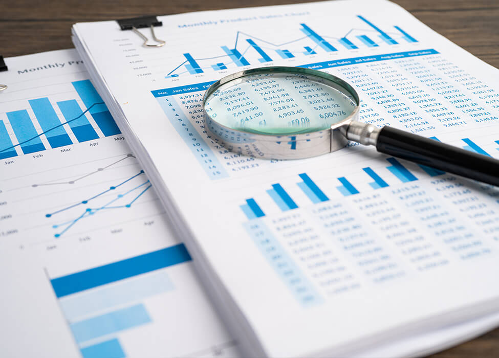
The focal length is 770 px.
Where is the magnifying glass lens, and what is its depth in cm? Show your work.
Location: (278, 104)
Endpoints: (204, 104), (356, 105)
Size in the image = sqrt((356 - 204)^2 + (105 - 104)^2) = 152 px
True size: about 7.4 cm
Depth = focal length * true size / size in the image = 770 * 7.4 / 152 = 37.5 cm
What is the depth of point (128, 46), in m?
0.455
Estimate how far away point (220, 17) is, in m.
0.495
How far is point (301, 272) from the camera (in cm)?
30.5
